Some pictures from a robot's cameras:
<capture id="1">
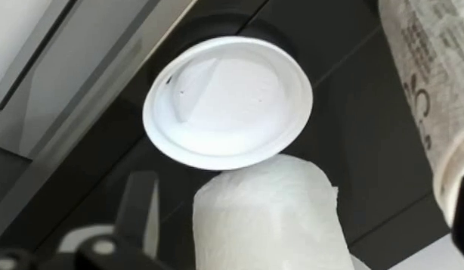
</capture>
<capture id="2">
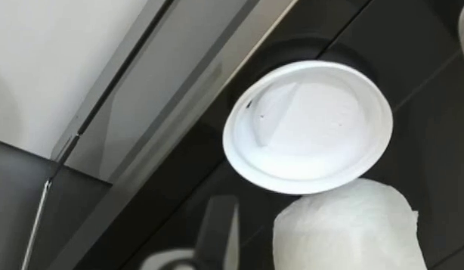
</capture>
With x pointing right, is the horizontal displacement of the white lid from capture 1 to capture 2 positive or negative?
Positive
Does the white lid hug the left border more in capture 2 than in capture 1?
No
